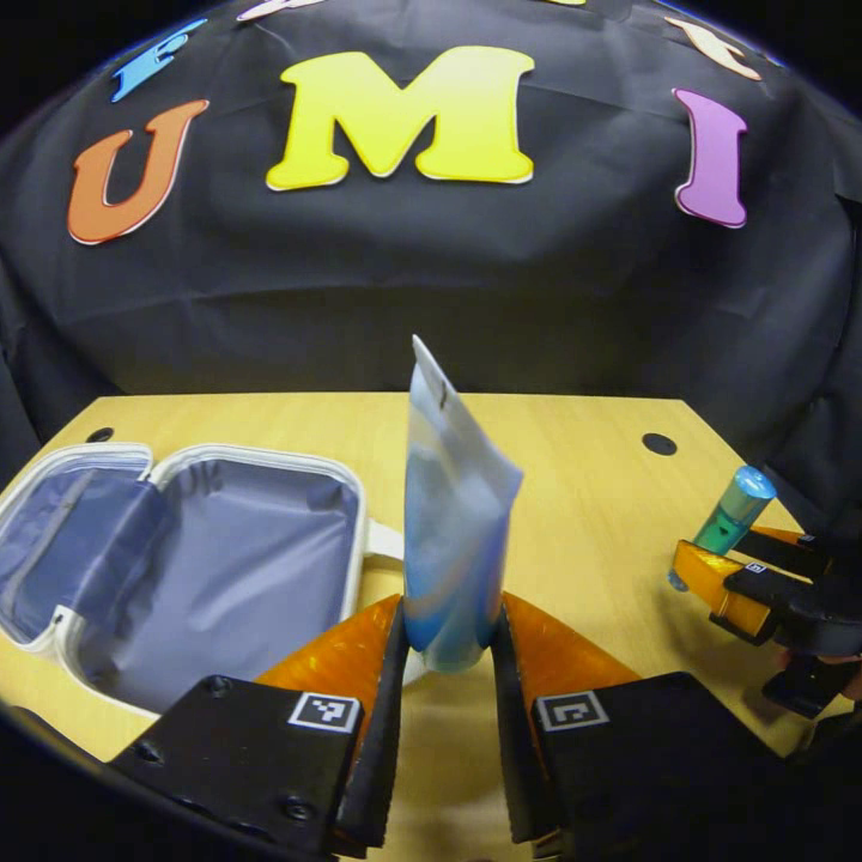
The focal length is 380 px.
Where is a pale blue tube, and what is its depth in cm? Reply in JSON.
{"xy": [454, 503], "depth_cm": 9.1}
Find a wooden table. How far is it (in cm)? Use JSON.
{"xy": [580, 479], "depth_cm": 42.3}
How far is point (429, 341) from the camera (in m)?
0.514
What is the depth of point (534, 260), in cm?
44.7
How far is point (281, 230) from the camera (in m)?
0.392
